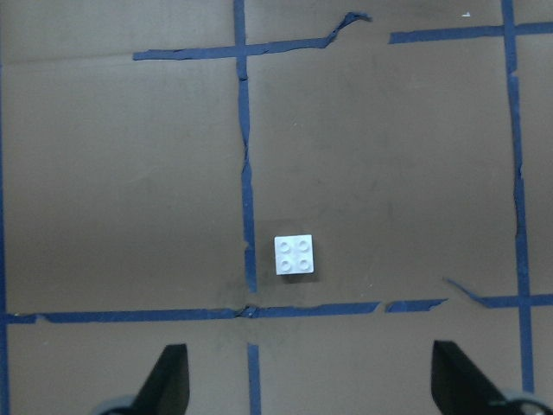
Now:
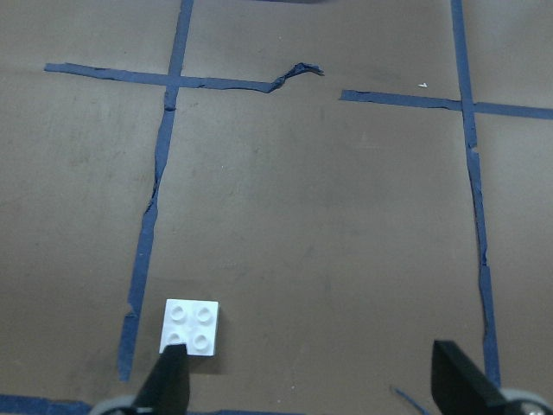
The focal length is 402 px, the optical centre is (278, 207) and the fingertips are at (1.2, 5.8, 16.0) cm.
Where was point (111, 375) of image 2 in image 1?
[244, 290]
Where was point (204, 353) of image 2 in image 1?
[307, 271]
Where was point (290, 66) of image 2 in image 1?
[341, 17]
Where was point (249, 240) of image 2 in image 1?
[325, 183]
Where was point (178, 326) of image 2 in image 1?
[286, 255]
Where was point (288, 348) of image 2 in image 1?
[364, 259]
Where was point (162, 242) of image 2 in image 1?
[259, 193]
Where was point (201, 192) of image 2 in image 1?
[282, 149]
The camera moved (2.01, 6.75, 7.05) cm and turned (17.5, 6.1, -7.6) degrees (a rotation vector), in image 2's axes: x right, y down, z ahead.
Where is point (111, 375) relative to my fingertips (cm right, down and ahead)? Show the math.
In image 1: (244, 290)
Lens distortion: small
With the camera's turn undone = (244, 290) rotated by (-17.5, -6.1, 7.6) degrees = (172, 425)
Disparity in x = 172 - 111 = 61 px
Pixels from centre = 172 - 278 = -106 px
Depth = (focal length * move right - pixels from centre * move ahead) / disparity = (402 * 2.01 - (-106) * 7.05) / 61 = (808.02 - (-747.3)) / 61 = 1555.32 / 61 = 25.5 cm
Right of the camera = (x - centre x) * depth / focal length = (111 - 278) * 25.5 / 402 = -10.6 cm
Down from the camera = (y - centre y) * depth / focal length = (375 - 207) * 25.5 / 402 = 10.7 cm
From the fingertips = (right, down, depth) - fingertips = (-10.6, 10.7, 25.5) - (1.2, 5.8, 16.0) = (-11.8, 4.9, 9.5) cm
Between the fingers? no
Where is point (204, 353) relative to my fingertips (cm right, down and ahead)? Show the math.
In image 1: (307, 271)
Lens distortion: small
With the camera's turn undone = (307, 271) rotated by (-17.5, -6.1, 7.6) degrees = (246, 408)
Disparity in y = 408 - 353 = 55 px
Pixels from centre = 408 - 207 = 201 px
Depth = (focal length * move down - pixels from centre * move ahead) / disparity = (402 * 6.75 - 201 * 7.05) / 55 = (2713.5 - 1417.05) / 55 = 1296.45 / 55 = 23.6 cm
Right of the camera = (x - centre x) * depth / focal length = (204 - 278) * 23.6 / 402 = -4.3 cm
Down from the camera = (y - centre y) * depth / focal length = (353 - 207) * 23.6 / 402 = 8.6 cm
From the fingertips = (right, down, depth) - fingertips = (-4.3, 8.6, 23.6) - (1.2, 5.8, 16.0) = (-5.5, 2.8, 7.6) cm
Between the fingers? no
